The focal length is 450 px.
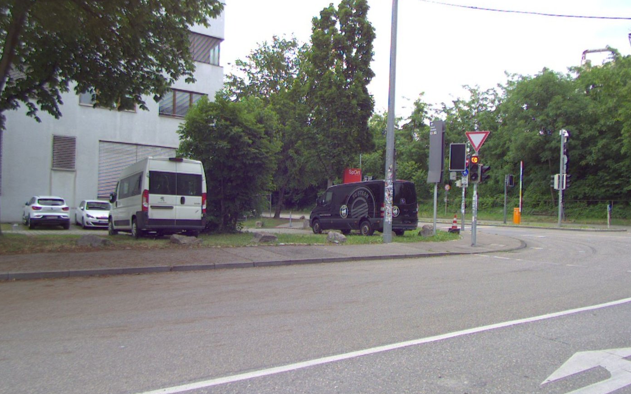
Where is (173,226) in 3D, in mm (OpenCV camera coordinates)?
(-4367, 855, 13458)

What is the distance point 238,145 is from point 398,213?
275 inches

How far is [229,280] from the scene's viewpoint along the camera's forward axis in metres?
8.17

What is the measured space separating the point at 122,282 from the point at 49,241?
4471mm

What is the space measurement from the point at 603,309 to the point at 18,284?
9.20 metres

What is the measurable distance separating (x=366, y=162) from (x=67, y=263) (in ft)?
166

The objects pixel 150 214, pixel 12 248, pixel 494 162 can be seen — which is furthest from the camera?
pixel 494 162

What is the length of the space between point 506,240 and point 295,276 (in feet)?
40.4

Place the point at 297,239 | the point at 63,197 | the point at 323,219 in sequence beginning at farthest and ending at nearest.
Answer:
the point at 63,197 → the point at 323,219 → the point at 297,239

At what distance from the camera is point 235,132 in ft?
55.2

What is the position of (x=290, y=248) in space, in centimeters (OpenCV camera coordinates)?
(-73, 138, 1255)

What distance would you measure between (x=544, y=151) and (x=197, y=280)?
37.7m

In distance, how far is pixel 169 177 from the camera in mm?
13295

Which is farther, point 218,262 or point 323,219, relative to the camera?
point 323,219

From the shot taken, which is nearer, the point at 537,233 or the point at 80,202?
the point at 537,233

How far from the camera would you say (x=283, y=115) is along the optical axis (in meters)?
28.4

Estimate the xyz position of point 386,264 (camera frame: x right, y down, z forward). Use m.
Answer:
(1.71, 1.59, 11.09)

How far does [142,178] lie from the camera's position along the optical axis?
503 inches

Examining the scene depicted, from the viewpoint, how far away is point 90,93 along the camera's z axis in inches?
543

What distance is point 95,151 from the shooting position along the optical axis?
2649cm

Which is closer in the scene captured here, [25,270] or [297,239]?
[25,270]

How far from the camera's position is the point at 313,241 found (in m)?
14.5

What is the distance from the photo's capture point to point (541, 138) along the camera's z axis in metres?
42.3
